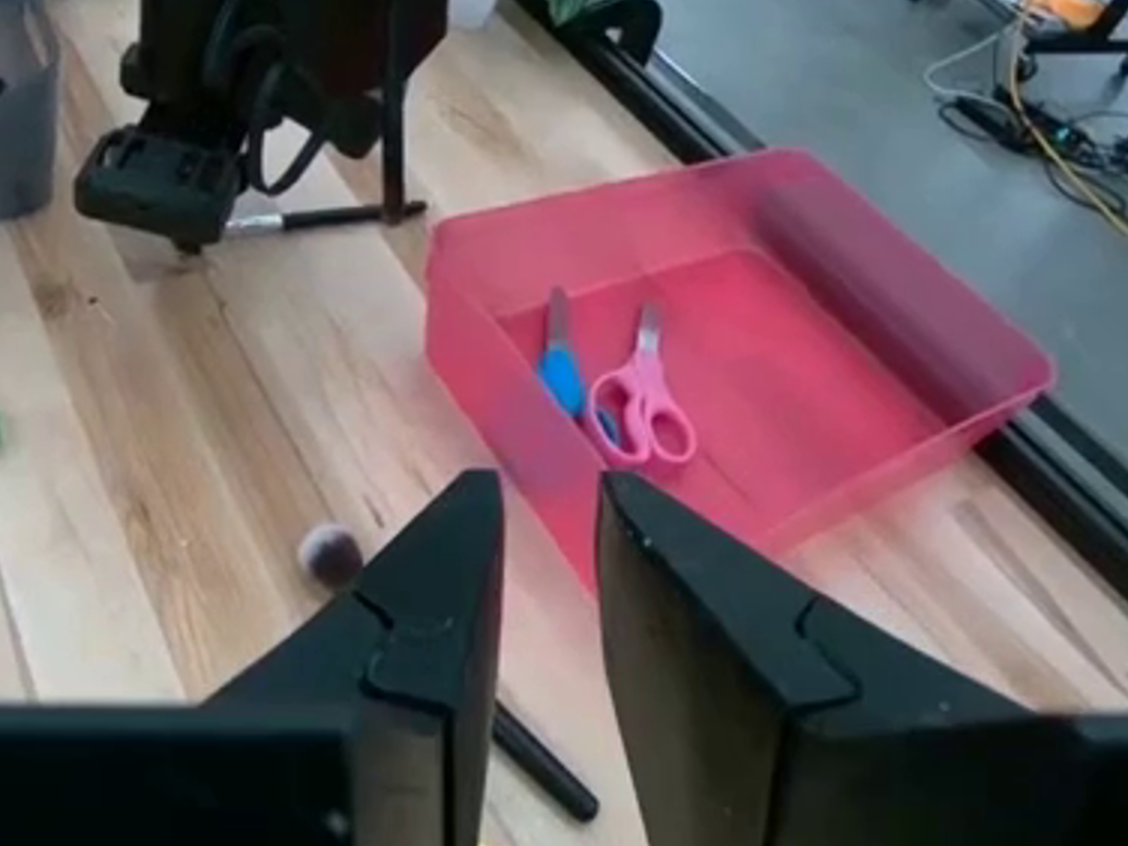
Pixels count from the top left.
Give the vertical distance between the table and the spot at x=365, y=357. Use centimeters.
0.0 centimetres
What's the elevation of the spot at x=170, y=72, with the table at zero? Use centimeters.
11.2 centimetres
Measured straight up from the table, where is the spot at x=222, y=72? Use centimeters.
12.1 centimetres
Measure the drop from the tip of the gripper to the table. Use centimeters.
24.9 centimetres
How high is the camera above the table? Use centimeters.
33.6 centimetres
